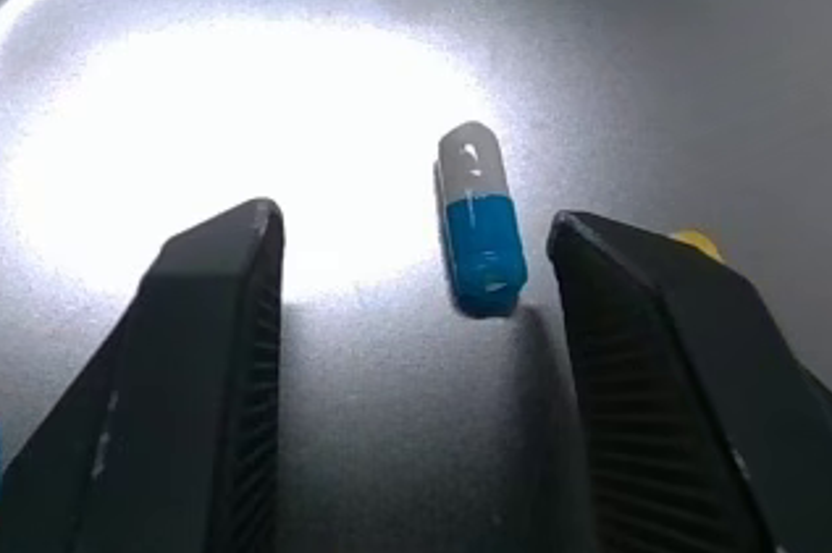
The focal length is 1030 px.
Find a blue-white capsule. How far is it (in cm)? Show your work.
Location: (481, 224)
Opposite edges: (462, 126), (496, 314)
Apparent span = sqrt((496 - 462)^2 + (314 - 126)^2) = 191 px
Physical span: about 2.3 cm
Distance = focal length * physical span / apparent span = 1030 * 2.3 / 191 = 12.4 cm
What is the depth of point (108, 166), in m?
0.122
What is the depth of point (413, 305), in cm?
11.7
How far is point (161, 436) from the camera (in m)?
0.065
